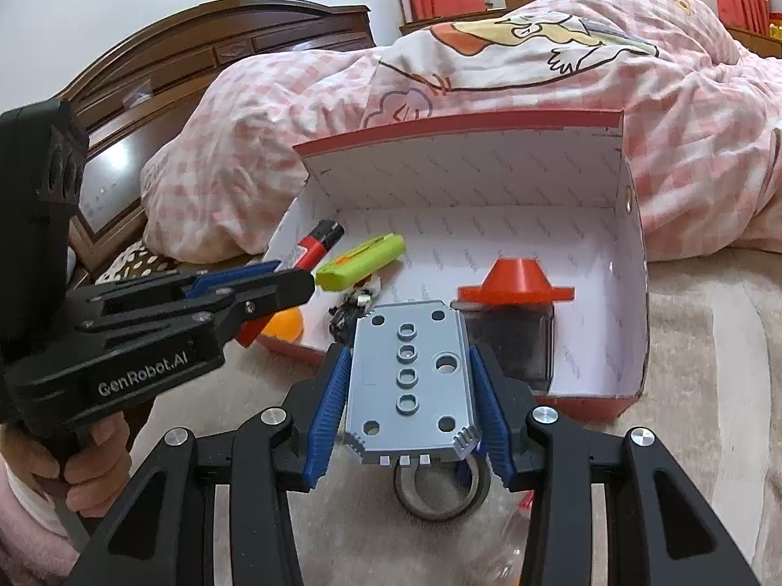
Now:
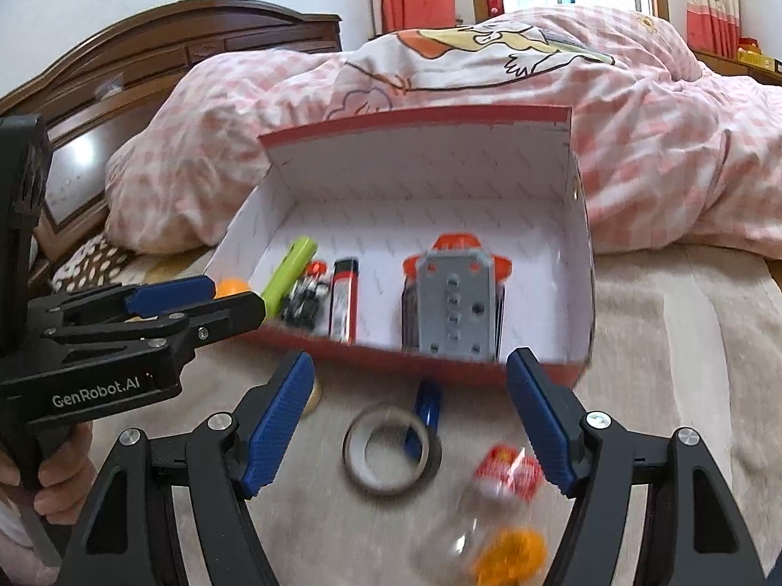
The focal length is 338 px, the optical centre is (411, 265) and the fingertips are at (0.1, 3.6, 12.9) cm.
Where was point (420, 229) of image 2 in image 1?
[469, 239]
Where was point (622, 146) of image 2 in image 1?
[673, 149]
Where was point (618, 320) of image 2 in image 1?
[668, 336]
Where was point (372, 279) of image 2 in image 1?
[420, 292]
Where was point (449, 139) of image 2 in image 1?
[495, 145]
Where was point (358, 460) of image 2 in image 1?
[408, 485]
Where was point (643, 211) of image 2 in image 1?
[695, 218]
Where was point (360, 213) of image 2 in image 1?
[405, 221]
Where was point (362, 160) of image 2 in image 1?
[405, 167]
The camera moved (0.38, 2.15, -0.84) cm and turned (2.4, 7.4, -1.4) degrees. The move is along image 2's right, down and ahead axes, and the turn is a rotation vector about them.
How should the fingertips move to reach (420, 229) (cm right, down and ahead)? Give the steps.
In image 1: (469, 239)
Lens distortion: small
Without the rotation = (469, 239) rotated by (-2.4, -7.4, 1.4) degrees = (425, 254)
Parallax in y = 254 − 229 = 25 px
Pixels from centre = 254 − 265 = -11 px
Depth = (focal length × move down − pixels from centre × move ahead) / parallax = (338 × 2.15 − (-11) × (-0.84)) / 25 = (726.7 − 9.24) / 25 = 717.46 / 25 = 28.7 cm
Right of the camera = (x − centre x) × depth / focal length = (420 − 411) × 28.7 / 338 = 0.8 cm
Down from the camera = (y − centre y) × depth / focal length = (229 − 265) × 28.7 / 338 = -3.1 cm
Offset = (right, down, depth) − fingertips = (0.8, -3.1, 28.7) − (0.1, 3.6, 12.9) = (0.7, -6.7, 15.8) cm
Would closing now pinch that exact spot? no
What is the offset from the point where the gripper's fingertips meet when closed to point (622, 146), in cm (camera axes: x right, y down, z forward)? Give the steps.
In image 1: (673, 149)
Lens distortion: too large to triangulate
Depth ≈ 22.8 cm
Right of the camera ≈ 17.5 cm
Down from the camera ≈ -9.8 cm
Offset = (right, down, depth) − fingertips = (17.5, -9.8, 22.8) − (0.1, 3.6, 12.9) = (17.4, -13.4, 9.9) cm
Would closing now pinch that exact spot? no
